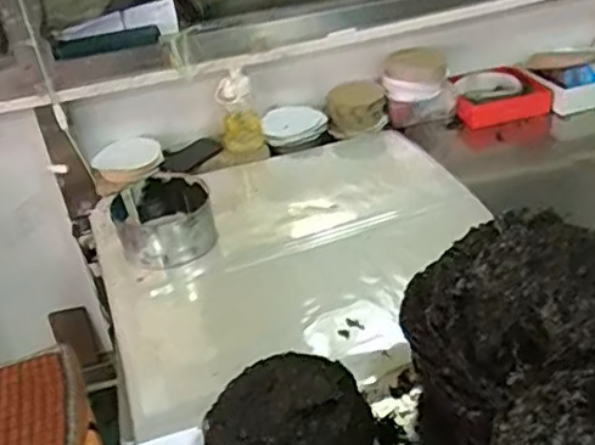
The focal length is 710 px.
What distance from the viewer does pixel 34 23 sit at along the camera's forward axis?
1425 mm

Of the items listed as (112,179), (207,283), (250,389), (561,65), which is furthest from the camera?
(561,65)

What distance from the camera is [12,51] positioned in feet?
4.722

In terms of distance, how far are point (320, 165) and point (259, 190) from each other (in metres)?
0.169

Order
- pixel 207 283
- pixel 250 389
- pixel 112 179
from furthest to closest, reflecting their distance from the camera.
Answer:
pixel 112 179 > pixel 207 283 > pixel 250 389

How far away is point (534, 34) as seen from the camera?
189.2 centimetres

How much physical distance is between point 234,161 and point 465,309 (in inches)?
41.88

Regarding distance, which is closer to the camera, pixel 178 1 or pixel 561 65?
pixel 178 1

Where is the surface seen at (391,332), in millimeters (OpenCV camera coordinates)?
(152, 179, 1158)

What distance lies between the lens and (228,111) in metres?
1.641

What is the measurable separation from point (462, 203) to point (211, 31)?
0.682 metres

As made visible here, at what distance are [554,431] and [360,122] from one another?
52.44 inches

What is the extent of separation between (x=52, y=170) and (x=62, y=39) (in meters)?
0.313

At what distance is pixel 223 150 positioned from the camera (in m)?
1.700

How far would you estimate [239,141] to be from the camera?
1682 millimetres

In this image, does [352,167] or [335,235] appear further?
[352,167]

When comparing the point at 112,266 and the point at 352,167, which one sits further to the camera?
the point at 352,167

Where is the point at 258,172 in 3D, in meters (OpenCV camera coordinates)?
(-0.092, -0.119, 1.679)

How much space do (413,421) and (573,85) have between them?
43.69 inches

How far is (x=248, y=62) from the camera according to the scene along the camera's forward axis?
164.2 cm

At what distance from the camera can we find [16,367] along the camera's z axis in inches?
55.30

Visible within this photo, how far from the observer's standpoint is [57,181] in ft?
5.500

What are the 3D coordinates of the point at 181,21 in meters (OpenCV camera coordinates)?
(-0.263, -0.457, 1.613)
